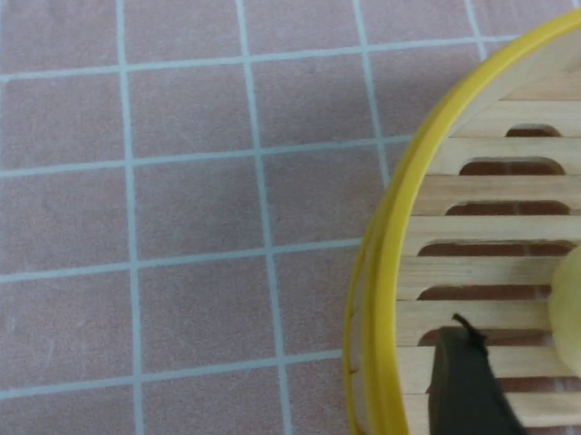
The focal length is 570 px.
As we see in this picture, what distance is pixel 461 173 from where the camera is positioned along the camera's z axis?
204mm

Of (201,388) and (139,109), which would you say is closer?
(201,388)

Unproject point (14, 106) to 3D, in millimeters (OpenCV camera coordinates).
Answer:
(-107, -43, 228)

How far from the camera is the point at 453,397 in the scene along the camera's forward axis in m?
0.088

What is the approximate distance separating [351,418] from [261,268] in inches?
2.41

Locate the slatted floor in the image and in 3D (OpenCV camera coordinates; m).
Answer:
(543, 188), at (0.086, -0.010, 0.191)

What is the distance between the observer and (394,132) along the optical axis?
8.96 inches

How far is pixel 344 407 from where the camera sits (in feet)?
0.637

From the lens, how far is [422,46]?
0.240 metres

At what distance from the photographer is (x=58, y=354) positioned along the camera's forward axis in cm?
19.9

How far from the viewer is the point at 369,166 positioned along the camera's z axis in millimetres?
223

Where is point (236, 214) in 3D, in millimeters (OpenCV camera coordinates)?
(-20, -1, 216)

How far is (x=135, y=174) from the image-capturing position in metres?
0.220

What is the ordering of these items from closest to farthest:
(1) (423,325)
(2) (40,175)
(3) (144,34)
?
(1) (423,325)
(2) (40,175)
(3) (144,34)

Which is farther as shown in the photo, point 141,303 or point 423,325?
point 141,303

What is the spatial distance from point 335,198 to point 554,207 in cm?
7.8

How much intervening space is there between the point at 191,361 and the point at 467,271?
9.9 cm

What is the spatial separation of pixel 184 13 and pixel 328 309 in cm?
13.8
